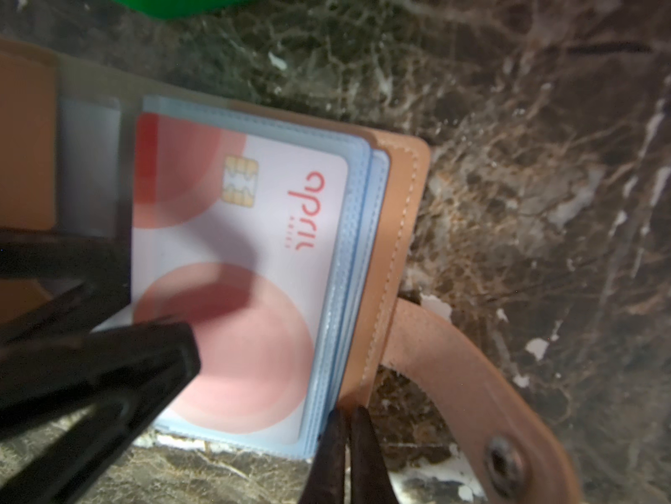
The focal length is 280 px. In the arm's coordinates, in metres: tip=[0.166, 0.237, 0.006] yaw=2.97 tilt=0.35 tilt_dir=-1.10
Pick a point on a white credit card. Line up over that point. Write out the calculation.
White credit card: pixel (250, 245)
Where the gripper would land: (346, 420)
Error right in the image ≈ -0.024 m
Error up in the image ≈ 0.057 m
Image right, in the arm's axes = (cos(yaw), sin(yaw)) = (cos(2.97), sin(2.97)) = (-0.985, 0.171)
Image up, in the arm's axes = (-sin(yaw), cos(yaw)) = (-0.171, -0.985)
Move = error right · image right + error up · image up = -0.024 · (-0.985, 0.171) + 0.057 · (-0.171, -0.985) = (0.014, -0.060) m
Target = tip + move = (0.166, 0.237) + (0.014, -0.060) = (0.180, 0.177) m
Length of the move = √(0.014² + (-0.060)²) = 0.062 m
Already lined up (within 0.02 m)? 0.062 ≥ 0.02, so no
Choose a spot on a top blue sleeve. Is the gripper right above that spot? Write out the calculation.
Top blue sleeve: pixel (352, 262)
Where the gripper would land: (346, 420)
Error right in the image ≈ 0.003 m
Error up in the image ≈ 0.052 m
Image right, in the arm's axes = (cos(yaw), sin(yaw)) = (cos(2.97), sin(2.97)) = (-0.985, 0.171)
Image up, in the arm's axes = (-sin(yaw), cos(yaw)) = (-0.171, -0.985)
Move = error right · image right + error up · image up = 0.003 · (-0.985, 0.171) + 0.052 · (-0.171, -0.985) = (-0.012, -0.051) m
Target = tip + move = (0.166, 0.237) + (-0.012, -0.051) = (0.154, 0.186) m
Length of the move = √((-0.012)² + (-0.051)²) = 0.052 m
Lined up (within 0.02 m)? 0.052 ≥ 0.02, so no
